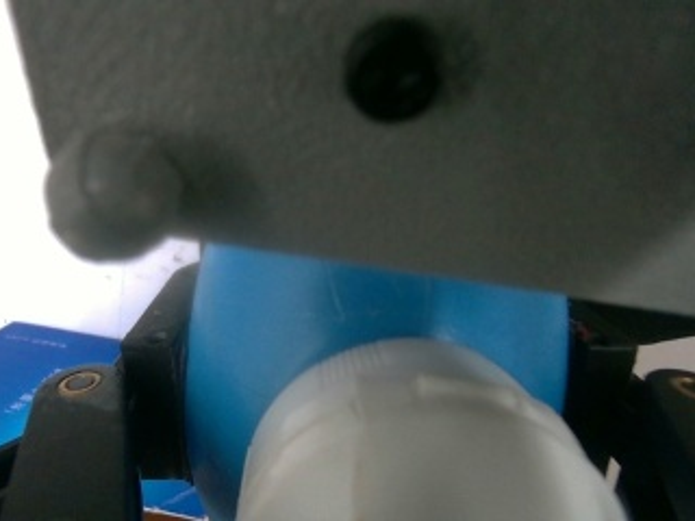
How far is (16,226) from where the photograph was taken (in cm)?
33.9

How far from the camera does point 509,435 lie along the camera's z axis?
0.050m

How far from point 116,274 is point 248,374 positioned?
332 millimetres

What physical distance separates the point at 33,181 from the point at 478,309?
370 millimetres

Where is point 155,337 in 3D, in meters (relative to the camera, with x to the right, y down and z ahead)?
(-0.032, 0.013, 0.075)

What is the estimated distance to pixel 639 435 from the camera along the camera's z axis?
0.072m

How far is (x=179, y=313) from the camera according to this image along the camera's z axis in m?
0.083

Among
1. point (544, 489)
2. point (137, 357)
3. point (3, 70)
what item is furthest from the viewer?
point (3, 70)

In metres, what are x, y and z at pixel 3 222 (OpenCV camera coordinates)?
(-0.264, -0.029, 0.337)

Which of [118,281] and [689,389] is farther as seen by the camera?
[118,281]

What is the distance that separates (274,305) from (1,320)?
40.1 centimetres

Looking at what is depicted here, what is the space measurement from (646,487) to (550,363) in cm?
1.9

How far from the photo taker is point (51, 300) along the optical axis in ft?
1.168

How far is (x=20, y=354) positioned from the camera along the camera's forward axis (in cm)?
31.3

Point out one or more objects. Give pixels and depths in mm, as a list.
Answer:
- white cap [420, 435]: 49 mm

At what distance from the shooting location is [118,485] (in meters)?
0.049

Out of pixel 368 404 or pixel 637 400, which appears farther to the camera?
pixel 637 400

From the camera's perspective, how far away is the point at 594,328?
0.084 metres
